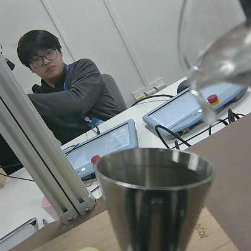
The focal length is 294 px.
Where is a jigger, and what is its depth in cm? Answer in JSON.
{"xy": [155, 198], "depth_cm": 13.1}
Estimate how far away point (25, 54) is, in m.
1.244
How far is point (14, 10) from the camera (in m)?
2.162
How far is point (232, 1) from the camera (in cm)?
24.9
